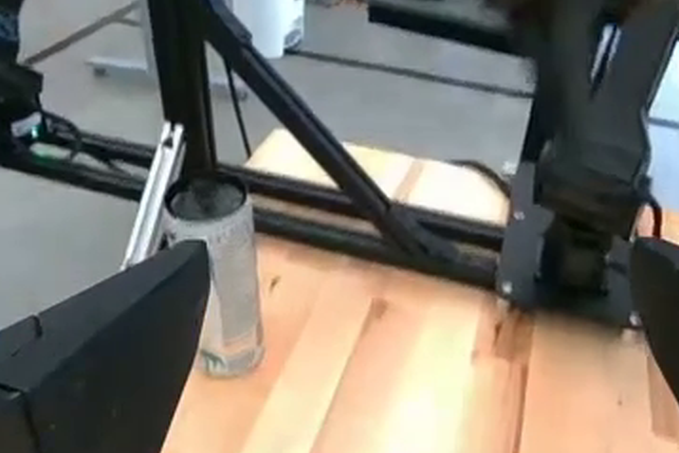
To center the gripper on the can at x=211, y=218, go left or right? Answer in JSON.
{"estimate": "left"}
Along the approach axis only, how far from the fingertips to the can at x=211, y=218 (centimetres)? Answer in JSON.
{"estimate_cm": 25.2}
